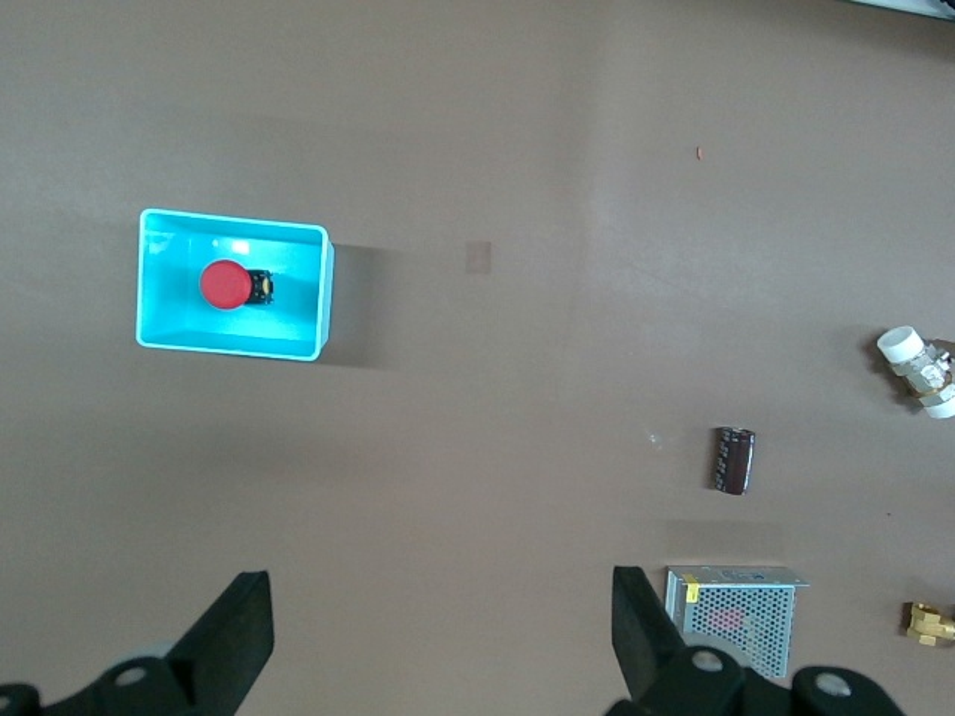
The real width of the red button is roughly 3.8 cm.
